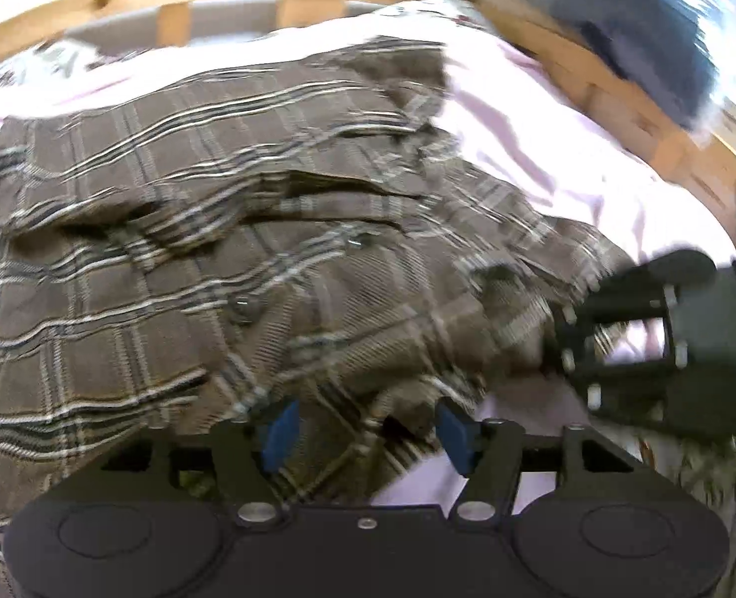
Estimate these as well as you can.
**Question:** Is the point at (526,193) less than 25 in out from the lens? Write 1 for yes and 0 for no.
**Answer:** 1

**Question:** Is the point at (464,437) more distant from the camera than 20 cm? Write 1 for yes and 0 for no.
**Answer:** 0

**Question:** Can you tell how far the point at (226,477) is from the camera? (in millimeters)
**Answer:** 67 mm.

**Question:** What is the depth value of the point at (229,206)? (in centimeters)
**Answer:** 21.6 cm.

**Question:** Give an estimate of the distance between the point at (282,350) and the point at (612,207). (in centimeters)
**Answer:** 35.3 cm.

